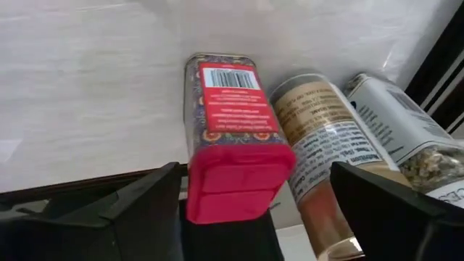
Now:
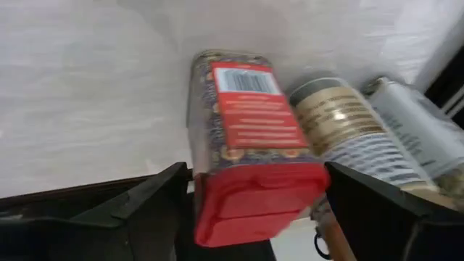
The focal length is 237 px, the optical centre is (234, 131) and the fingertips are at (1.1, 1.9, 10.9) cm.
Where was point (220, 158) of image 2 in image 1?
[201, 140]
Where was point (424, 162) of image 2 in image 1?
[395, 148]
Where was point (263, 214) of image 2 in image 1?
[243, 190]
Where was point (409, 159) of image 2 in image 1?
[374, 143]
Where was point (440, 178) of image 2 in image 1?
[407, 162]
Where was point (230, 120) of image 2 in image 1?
[212, 110]
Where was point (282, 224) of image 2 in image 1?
[263, 201]
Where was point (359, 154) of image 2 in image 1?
[327, 140]
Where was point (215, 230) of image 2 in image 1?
[202, 205]
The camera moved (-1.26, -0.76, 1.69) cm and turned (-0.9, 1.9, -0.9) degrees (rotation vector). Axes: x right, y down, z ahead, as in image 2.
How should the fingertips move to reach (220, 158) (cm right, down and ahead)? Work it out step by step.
Same point in image 1: (201, 140)
Lens distortion: small
With the camera's turn undone = (201, 140) rotated by (0.9, -1.9, 0.9) degrees = (193, 136)
Parallax in x = 193 - 220 = -27 px
Pixels from centre = 193 - 234 = -41 px
Depth = (focal length * move right - pixels from centre * move ahead) / parallax = (237 * (-1.26) - (-41) * 1.69) / (-27) = (-298.62 - (-69.29)) / (-27) = -229.33 / (-27) = 8.5 cm
Right of the camera = (x - centre x) * depth / focal length = (220 - 234) * 8.5 / 237 = -0.5 cm
Down from the camera = (y - centre y) * depth / focal length = (158 - 131) * 8.5 / 237 = 1.0 cm
Offset = (right, down, depth) - fingertips = (-0.5, 1.0, 8.5) - (1.1, 1.9, 10.9) = (-1.6, -0.9, -2.4) cm
Between the fingers? maybe
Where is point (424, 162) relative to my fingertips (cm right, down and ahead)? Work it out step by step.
Same point in image 1: (395, 148)
Lens distortion: small
With the camera's turn undone = (395, 148) rotated by (0.9, -1.9, 0.9) degrees = (383, 146)
Parallax in x = 383 - 424 = -41 px
Pixels from centre = 383 - 234 = 149 px
Depth = (focal length * move right - pixels from centre * move ahead) / parallax = (237 * (-1.26) - 149 * 1.69) / (-41) = (-298.62 - 251.81) / (-41) = -550.43 / (-41) = 13.4 cm
Right of the camera: about 10.9 cm
Down from the camera: about 1.8 cm
Offset = (right, down, depth) - fingertips = (10.9, 1.8, 13.4) - (1.1, 1.9, 10.9) = (9.8, -0.1, 2.5) cm
Between the fingers? no
